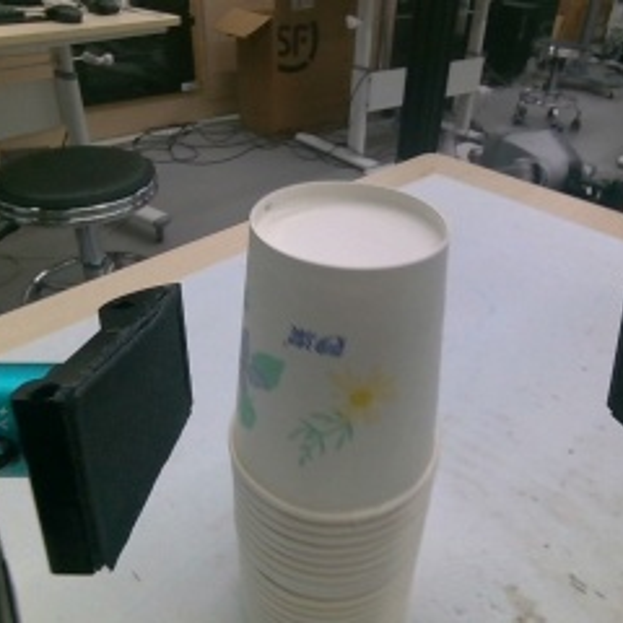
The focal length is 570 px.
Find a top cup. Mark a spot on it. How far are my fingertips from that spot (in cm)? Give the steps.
Where the fingertips would meet: at (402, 342), depth: about 11.2 cm
Top cup: at (336, 403), depth: about 14.6 cm
Ahead = object depth - fingertip depth = 14.6 - 11.2 = 3.4 cm
Right of the fingertips: about -1.4 cm
Down from the fingertips: about 1.8 cm
Total distance = sqrt(ahead^2 + right^2 + down^2) = sqrt(3.4^2 + (-1.4)^2 + 1.8^2) = 4.1 cm
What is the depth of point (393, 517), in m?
0.174
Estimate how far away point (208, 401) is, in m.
0.338
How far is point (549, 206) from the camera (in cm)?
64.7
